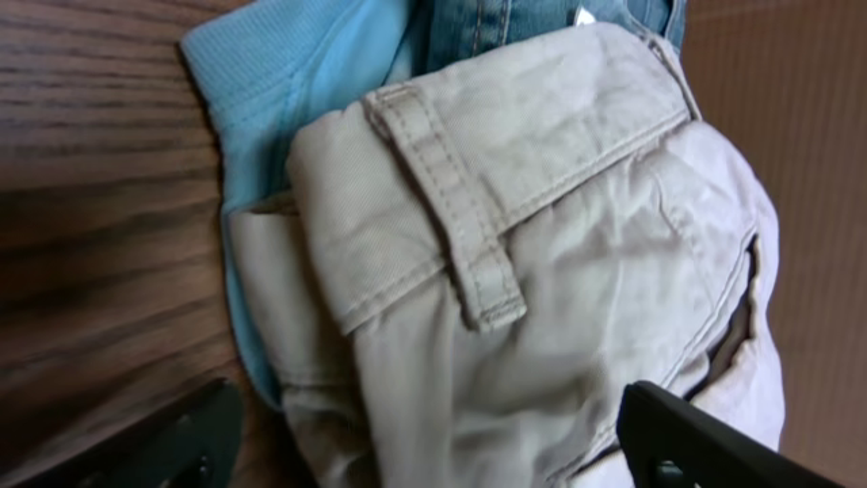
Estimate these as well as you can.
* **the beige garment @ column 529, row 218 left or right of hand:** right
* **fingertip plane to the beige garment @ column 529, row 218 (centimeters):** 2
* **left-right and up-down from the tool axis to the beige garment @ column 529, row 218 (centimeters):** 2 to the right / 4 up
